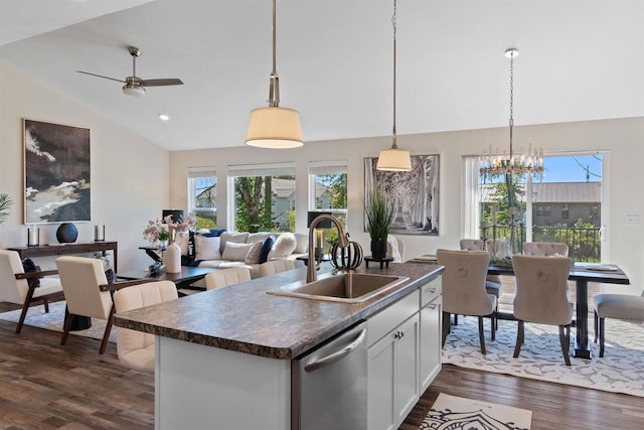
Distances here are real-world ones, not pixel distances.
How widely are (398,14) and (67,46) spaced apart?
407 cm

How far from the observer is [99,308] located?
12.7ft

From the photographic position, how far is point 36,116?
6.31 m

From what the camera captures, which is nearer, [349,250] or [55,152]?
[349,250]

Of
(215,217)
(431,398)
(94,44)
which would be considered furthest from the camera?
(215,217)

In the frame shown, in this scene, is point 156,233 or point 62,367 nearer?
point 62,367

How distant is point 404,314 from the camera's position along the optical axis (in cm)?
229

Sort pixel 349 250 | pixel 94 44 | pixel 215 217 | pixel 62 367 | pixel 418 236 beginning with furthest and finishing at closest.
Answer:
pixel 215 217, pixel 418 236, pixel 94 44, pixel 62 367, pixel 349 250

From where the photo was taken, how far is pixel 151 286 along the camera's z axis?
2404mm

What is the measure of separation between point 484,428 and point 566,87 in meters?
3.78

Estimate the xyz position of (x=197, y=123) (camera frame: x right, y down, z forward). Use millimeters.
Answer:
(-2016, -1485, 6945)

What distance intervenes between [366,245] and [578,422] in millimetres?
4268

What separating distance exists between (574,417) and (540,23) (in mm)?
3092

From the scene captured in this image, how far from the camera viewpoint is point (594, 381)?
325cm

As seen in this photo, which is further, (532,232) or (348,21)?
(532,232)

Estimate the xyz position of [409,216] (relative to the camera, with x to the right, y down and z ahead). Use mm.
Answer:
(1287, 15, 6332)

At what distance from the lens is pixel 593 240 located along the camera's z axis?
535cm

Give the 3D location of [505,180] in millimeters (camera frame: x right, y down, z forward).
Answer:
(2483, -463, 5789)

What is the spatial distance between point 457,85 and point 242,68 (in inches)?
99.5

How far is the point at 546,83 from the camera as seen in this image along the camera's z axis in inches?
182

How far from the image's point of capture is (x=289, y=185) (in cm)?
750

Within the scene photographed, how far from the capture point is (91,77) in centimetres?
594

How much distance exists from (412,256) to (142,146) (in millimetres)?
5278
